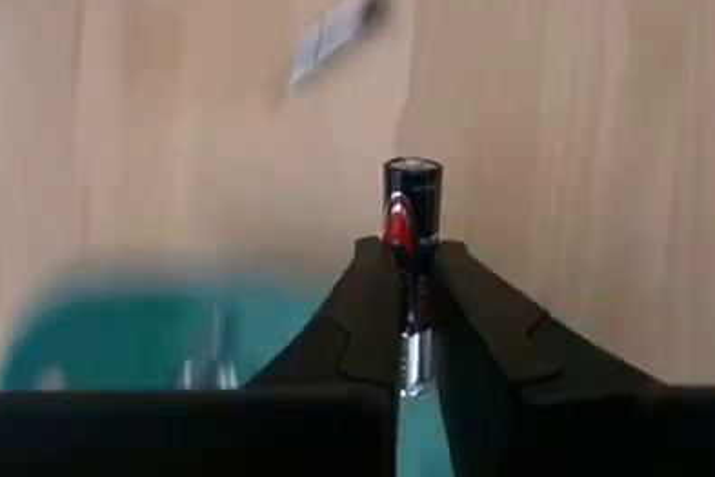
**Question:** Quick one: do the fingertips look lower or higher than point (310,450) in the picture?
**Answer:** higher

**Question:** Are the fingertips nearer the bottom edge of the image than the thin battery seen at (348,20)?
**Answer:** yes

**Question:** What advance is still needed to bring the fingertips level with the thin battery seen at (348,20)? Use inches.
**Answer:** 5.0 in

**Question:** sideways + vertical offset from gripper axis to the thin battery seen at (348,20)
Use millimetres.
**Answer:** left: 17 mm, up: 33 mm

